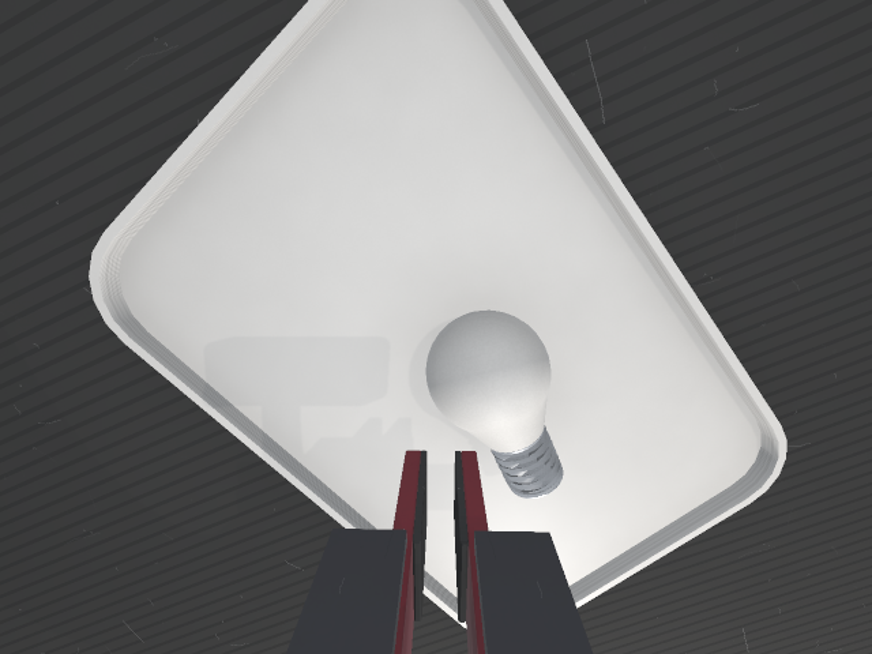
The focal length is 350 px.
1. How far does the hand have to reach forward to get level with the bulb @ (497, 394)? No need to be exact. Say it as you would aloud.
two centimetres
2. does the tray @ (403, 235) fall within 6 centimetres of gripper tips
no
3. Please report the up or down distance, in the wrist camera image, between the gripper's pointing line and the spot at pixel (621, 21). No need to be exact. Say it as you would aloud.
up by fifteen centimetres
4. Estimate how much forward motion is left before the fingertips draw level with the spot at pixel (837, 409). No need to be exact. Say it as you would aloud.
eight centimetres
5. Measure how far the spot at pixel (300, 394) is from the gripper's fingertips. No need to be exact. Say it as you would aloud.
ten centimetres
6. Work out how far left or right the bulb @ (497, 394) is from the claw. No need to be exact. Say it as you would aloud.
right by two centimetres
